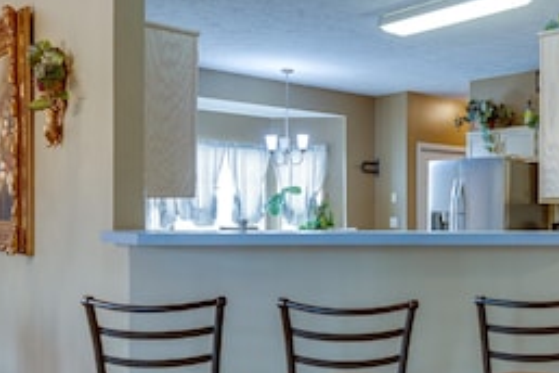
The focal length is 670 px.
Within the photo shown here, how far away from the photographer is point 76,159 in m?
3.00

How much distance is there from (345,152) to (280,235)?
5.50m

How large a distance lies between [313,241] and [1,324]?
2234mm

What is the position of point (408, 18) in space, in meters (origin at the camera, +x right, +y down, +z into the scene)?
(0.88, -1.13, 4.52)

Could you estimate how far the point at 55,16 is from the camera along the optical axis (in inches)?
128

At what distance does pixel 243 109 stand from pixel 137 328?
529 centimetres

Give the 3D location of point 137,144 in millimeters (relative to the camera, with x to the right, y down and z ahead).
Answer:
(-507, -151, 2730)

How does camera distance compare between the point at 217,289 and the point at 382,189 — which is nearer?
the point at 217,289

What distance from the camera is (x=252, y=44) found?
576 cm

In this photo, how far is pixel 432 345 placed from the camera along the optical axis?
92.4 inches

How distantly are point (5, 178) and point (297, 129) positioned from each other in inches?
191

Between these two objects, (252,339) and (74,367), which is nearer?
(252,339)

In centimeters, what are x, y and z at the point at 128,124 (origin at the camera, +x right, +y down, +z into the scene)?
(-53, -22, 272)

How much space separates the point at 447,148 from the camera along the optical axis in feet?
25.9

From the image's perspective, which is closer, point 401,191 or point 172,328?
point 172,328

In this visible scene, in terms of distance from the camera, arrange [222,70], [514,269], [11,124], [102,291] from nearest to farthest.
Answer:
[514,269]
[102,291]
[11,124]
[222,70]

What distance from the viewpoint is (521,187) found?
17.4 feet

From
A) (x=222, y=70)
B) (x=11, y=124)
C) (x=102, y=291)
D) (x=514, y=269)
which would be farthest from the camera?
(x=222, y=70)

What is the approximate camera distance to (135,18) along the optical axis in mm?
2746

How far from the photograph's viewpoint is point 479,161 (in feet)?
17.5

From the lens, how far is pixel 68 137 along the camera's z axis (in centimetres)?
308

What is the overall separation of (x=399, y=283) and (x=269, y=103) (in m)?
5.02

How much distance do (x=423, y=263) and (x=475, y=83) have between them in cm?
476
